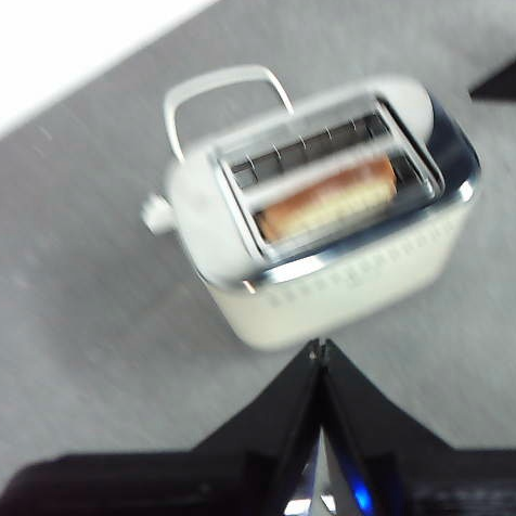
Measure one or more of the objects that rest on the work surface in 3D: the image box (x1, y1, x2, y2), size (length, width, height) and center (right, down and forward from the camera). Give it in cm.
white toaster: [143, 65, 480, 350], [32.7, 20.2, 20.6], [2.8, -3.2, 48.3] cm

